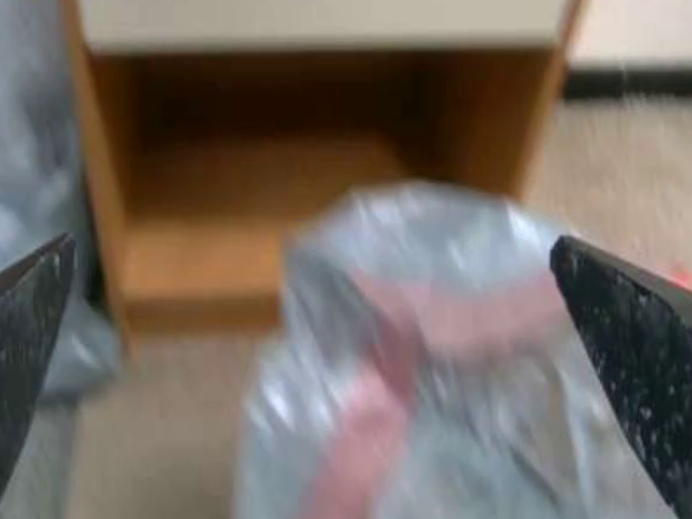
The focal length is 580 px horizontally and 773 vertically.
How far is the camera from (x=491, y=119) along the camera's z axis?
0.593m

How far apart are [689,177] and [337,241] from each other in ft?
2.661

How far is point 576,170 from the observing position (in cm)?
87.0

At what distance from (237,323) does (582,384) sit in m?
0.407

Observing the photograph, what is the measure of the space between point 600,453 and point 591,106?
2.629 ft

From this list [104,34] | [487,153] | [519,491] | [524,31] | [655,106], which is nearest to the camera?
[519,491]

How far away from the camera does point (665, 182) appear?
87.9 centimetres

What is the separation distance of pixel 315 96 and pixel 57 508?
489 millimetres

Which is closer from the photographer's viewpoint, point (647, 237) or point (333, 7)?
point (333, 7)

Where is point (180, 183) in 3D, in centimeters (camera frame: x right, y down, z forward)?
(-19.1, -6.6, 64.3)

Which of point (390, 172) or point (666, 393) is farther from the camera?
point (390, 172)

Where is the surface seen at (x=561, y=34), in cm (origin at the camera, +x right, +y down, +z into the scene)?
(16.6, -13.2, 47.1)

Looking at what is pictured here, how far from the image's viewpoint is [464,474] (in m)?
0.252

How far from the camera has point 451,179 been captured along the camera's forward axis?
68.6 cm

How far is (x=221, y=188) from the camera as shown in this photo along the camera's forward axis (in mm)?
649

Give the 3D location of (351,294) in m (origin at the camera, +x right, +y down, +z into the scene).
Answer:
(0.002, 0.011, 0.248)

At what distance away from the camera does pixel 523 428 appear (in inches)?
10.15

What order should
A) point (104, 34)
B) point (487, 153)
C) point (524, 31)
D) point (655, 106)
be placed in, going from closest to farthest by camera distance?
point (104, 34) < point (524, 31) < point (487, 153) < point (655, 106)

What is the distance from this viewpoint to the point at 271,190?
658 millimetres

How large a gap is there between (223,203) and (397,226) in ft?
1.343

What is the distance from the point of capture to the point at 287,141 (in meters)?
0.712

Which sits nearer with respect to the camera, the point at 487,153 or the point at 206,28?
the point at 206,28

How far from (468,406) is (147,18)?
296 millimetres
